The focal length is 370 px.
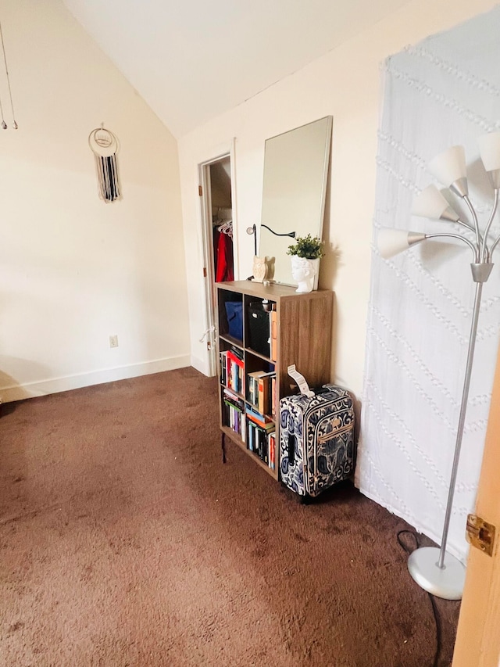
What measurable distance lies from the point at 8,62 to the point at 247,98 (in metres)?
1.84

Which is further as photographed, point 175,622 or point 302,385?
point 302,385

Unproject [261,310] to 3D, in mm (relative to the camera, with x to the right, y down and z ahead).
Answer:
(65, -130, 2146)

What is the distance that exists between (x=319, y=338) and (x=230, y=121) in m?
1.80

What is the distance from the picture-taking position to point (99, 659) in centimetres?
127

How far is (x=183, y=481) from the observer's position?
2.19 m

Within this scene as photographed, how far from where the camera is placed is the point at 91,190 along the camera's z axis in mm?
3258

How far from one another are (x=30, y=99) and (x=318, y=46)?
2.32m

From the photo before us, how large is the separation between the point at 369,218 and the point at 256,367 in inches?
42.9

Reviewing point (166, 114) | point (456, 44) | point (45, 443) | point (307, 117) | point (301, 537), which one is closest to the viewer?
point (456, 44)

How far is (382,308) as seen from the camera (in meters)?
1.77

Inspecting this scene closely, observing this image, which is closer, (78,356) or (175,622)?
(175,622)

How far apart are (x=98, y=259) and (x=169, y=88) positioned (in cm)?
152

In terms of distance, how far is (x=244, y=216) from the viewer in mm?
2773

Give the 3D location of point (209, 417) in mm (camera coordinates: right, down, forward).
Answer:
(-316, 663, 2945)

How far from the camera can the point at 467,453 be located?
152cm

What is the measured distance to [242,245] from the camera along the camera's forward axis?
2.88 metres

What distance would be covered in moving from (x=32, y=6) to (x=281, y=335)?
3.10 metres

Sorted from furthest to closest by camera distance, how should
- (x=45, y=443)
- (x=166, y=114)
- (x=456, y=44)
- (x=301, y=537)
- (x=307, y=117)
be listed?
(x=166, y=114) → (x=45, y=443) → (x=307, y=117) → (x=301, y=537) → (x=456, y=44)

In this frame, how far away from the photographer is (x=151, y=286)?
3.71 metres

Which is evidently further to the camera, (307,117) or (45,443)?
(45,443)

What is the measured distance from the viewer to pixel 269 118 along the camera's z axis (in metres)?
2.35

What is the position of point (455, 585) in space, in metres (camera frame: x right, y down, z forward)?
(0.81, 1.00, 1.49)
